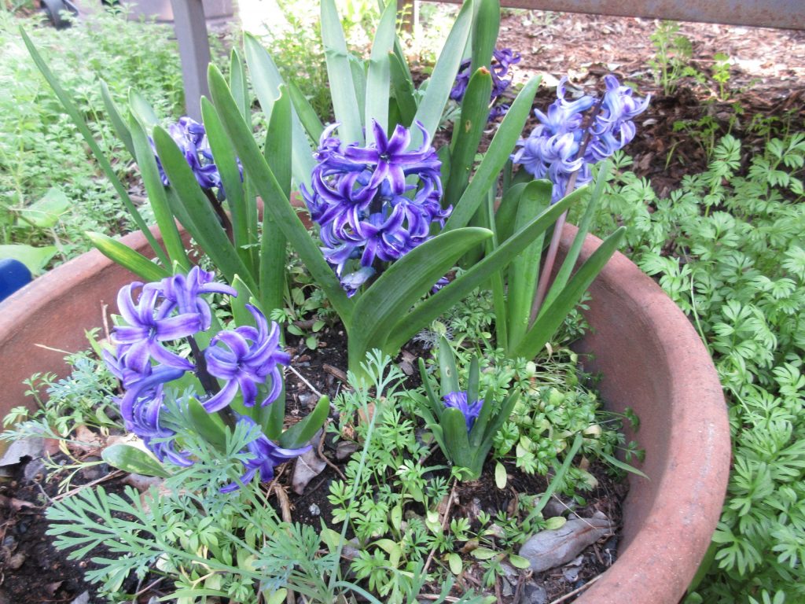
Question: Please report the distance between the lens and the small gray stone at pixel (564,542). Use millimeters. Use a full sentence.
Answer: Measured from the camera, the small gray stone at pixel (564,542) is 439 millimeters away.

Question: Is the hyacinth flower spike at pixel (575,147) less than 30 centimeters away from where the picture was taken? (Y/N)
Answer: N

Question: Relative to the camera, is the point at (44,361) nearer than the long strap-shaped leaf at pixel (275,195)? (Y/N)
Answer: N

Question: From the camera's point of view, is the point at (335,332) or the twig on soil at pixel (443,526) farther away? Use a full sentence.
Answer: Out of the twig on soil at pixel (443,526) and the point at (335,332), the one further from the camera is the point at (335,332).

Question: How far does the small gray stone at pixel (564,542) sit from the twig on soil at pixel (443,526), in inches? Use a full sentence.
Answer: The distance of the twig on soil at pixel (443,526) from the small gray stone at pixel (564,542) is about 2.9 inches.

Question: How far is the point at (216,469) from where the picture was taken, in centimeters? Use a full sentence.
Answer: The point at (216,469) has a depth from the camera of 36.1 centimeters.

